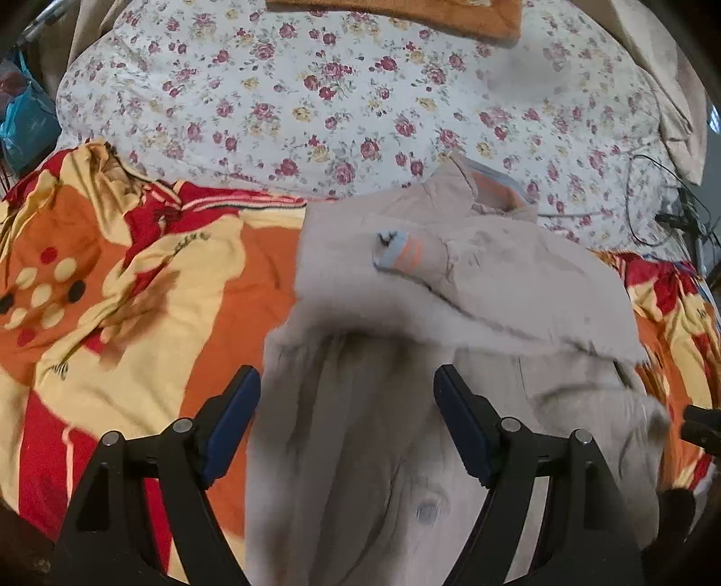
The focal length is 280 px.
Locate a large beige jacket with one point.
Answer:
[450,360]

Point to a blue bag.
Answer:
(25, 126)

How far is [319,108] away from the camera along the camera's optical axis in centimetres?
31.1

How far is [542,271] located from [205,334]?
0.326 metres

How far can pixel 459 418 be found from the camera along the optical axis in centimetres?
8.2

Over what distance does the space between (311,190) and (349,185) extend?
5.3cm

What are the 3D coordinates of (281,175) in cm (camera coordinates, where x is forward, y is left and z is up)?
(34.7, 9.0, 16.3)

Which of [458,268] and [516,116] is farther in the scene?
[516,116]

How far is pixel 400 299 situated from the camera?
20.4 cm

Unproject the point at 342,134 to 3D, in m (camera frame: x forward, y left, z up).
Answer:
(0.322, 0.007, 0.211)

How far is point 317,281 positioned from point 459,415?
0.151m

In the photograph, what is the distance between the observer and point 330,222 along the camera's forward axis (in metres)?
0.289

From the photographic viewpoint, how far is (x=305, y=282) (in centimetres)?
21.2

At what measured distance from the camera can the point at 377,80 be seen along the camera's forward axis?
0.299 meters

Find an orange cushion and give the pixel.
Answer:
(405, 14)

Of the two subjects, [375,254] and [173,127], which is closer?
[375,254]

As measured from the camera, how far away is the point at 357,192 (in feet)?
1.174

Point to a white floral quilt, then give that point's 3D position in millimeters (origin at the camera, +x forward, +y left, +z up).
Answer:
[315,90], at (304, 45, 279)

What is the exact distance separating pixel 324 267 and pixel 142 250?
0.240m

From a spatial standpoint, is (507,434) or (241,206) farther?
(241,206)

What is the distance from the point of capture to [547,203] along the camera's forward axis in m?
0.344
